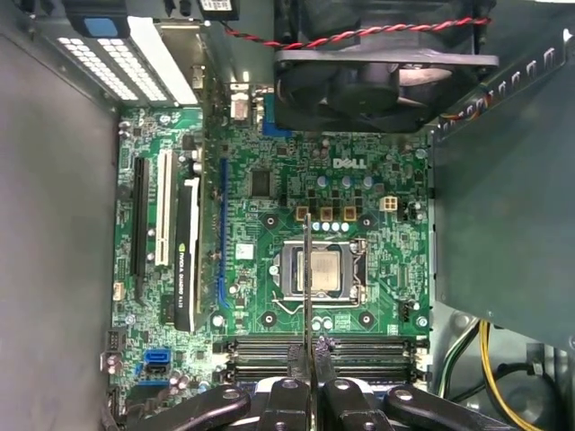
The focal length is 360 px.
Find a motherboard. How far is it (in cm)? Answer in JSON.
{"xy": [218, 192], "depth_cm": 24.7}
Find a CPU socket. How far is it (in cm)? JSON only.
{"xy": [338, 262], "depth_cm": 27.1}
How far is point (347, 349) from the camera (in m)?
0.269
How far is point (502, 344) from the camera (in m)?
0.286
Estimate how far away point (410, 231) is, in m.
0.279
